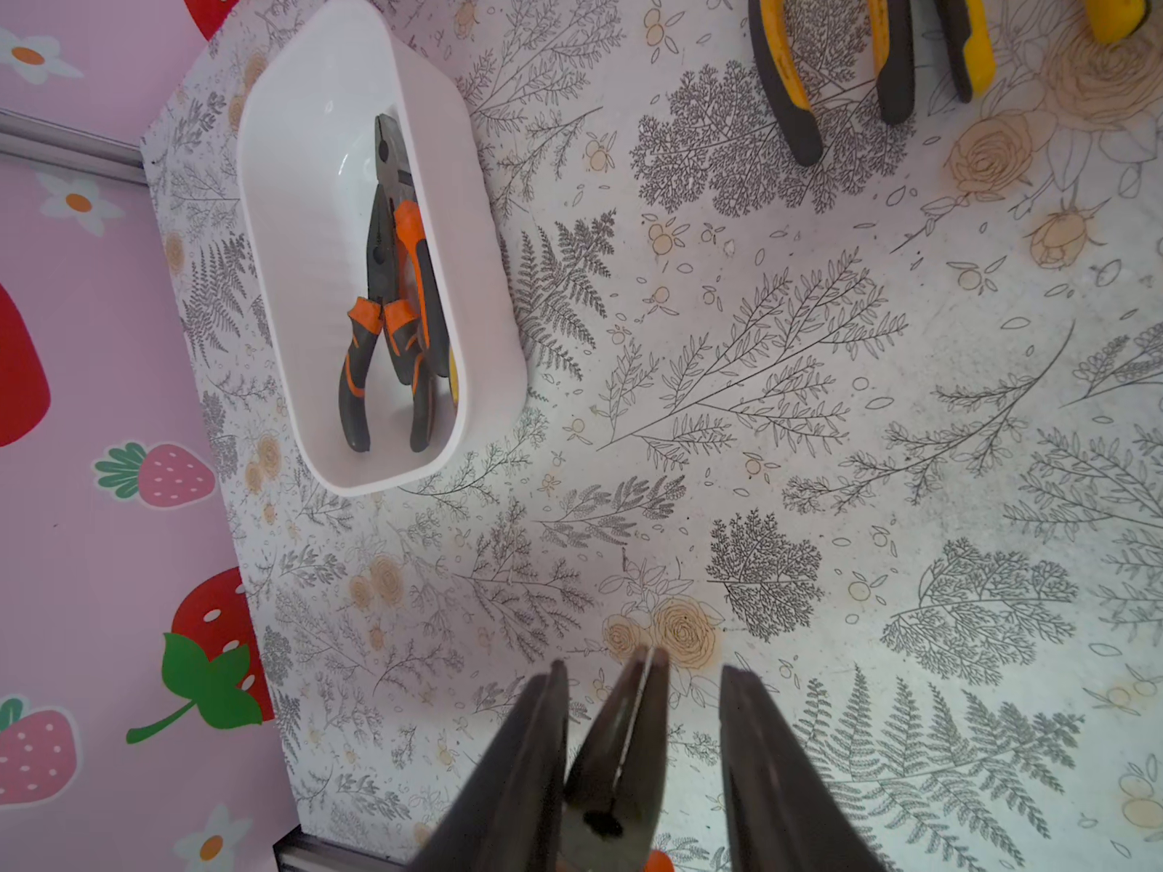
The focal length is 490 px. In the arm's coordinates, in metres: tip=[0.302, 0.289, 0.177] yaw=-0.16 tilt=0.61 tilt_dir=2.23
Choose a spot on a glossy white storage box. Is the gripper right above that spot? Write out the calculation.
Glossy white storage box: pixel (344, 74)
Spot straight below the gripper: (640, 706)
Error right in the image ≈ -0.276 m
Error up in the image ≈ 0.246 m
Image right, in the arm's axes = (cos(yaw), sin(yaw)) = (cos(-0.16), sin(-0.16)) = (0.987, -0.159)
Image up, in the arm's axes = (-sin(yaw), cos(yaw)) = (0.159, 0.987)
Move = error right · image right + error up · image up = -0.276 · (0.987, -0.159) + 0.246 · (0.159, 0.987) = (-0.233, 0.287) m
New position = tip + move = (0.302, 0.289) + (-0.233, 0.287) = (0.069, 0.576) m
Length of the move = √((-0.233)² + 0.287²) = 0.370 m
Lined up (within 0.02 m)? 0.370 ≥ 0.02, so no
